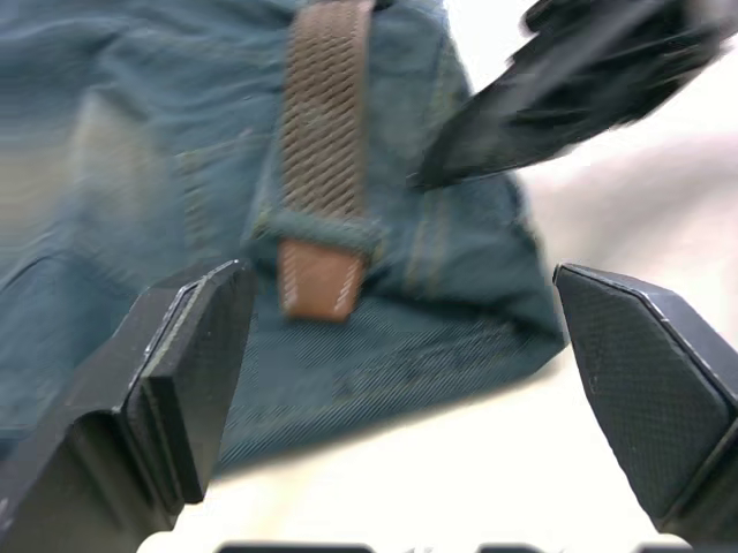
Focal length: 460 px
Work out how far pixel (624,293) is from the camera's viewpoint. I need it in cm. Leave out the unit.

7.6

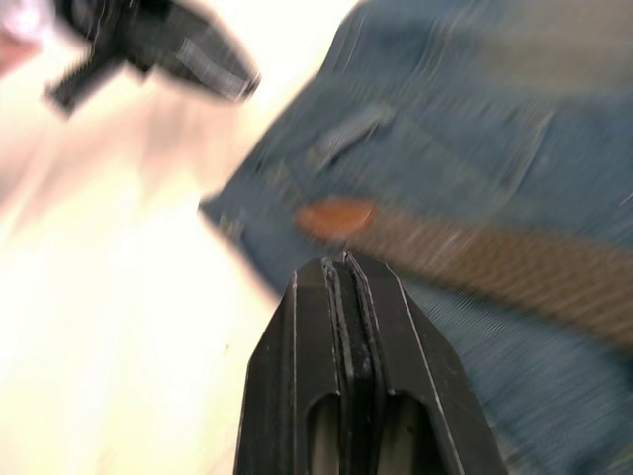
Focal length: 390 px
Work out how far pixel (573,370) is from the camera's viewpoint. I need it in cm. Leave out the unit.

12.0

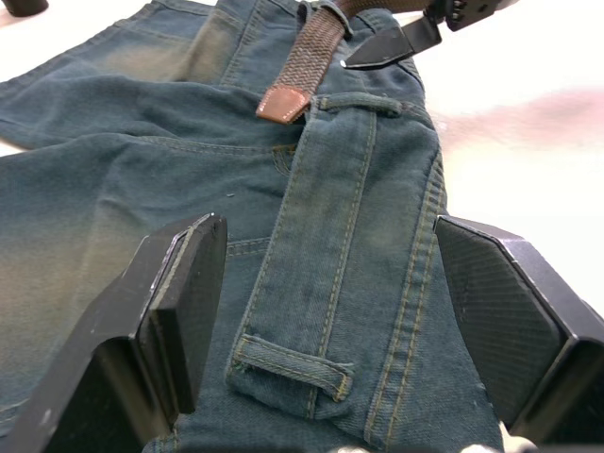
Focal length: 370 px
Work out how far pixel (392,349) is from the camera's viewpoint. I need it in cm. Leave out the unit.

18.2

